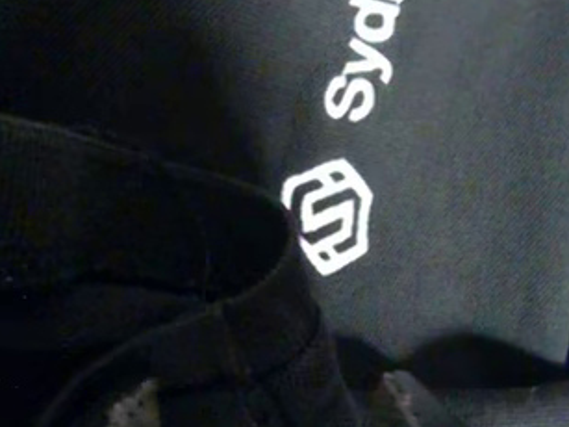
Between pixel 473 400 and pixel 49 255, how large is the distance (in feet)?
0.329

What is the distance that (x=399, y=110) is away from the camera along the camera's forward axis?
126 millimetres

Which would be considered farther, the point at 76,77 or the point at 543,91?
the point at 543,91

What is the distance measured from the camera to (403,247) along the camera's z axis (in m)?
0.132

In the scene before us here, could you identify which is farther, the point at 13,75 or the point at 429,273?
the point at 429,273

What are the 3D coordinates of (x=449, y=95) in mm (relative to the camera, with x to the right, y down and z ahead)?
(36, -26, 132)

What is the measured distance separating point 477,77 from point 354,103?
0.034m

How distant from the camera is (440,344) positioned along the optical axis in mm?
140

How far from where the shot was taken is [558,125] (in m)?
0.139

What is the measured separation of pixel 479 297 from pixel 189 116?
0.261 ft

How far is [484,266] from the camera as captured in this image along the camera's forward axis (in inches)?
5.50

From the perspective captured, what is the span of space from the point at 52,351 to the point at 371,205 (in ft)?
0.222

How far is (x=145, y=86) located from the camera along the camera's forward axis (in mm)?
102

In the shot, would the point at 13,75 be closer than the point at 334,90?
Yes

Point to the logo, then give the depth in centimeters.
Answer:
[334,218], 12.3 centimeters

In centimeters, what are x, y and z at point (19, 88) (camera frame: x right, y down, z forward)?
(-4.3, -2.0, 9.5)

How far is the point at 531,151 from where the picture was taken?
139 millimetres

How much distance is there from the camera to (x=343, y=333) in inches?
5.07
